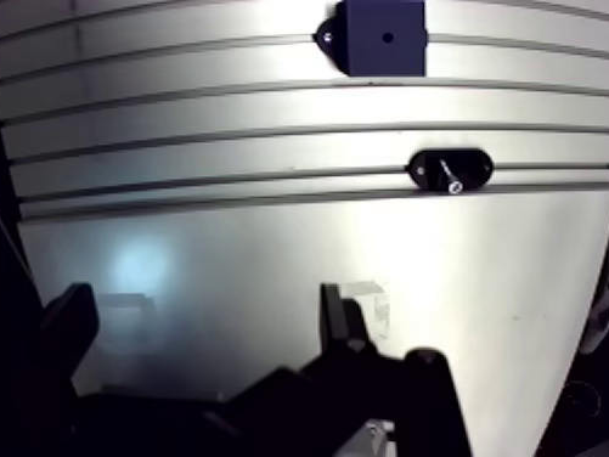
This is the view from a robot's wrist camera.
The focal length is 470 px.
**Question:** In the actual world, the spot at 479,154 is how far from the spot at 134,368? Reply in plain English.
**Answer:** Measured point to point, the spot at 479,154 and the spot at 134,368 are 20.9 in apart.

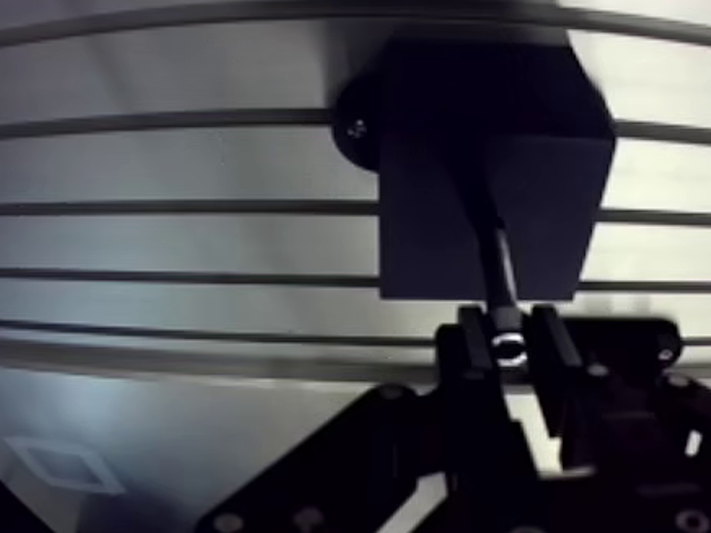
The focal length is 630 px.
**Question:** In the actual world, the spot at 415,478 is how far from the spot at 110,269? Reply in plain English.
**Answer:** Measured point to point, the spot at 415,478 and the spot at 110,269 are 10.1 in apart.

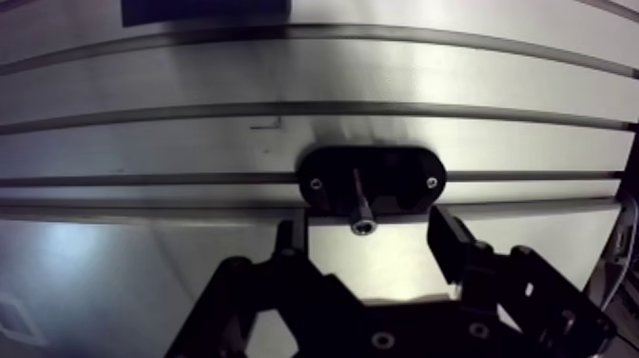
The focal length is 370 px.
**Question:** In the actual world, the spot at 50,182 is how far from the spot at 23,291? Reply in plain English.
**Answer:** Measured point to point, the spot at 50,182 and the spot at 23,291 are 6.3 in apart.

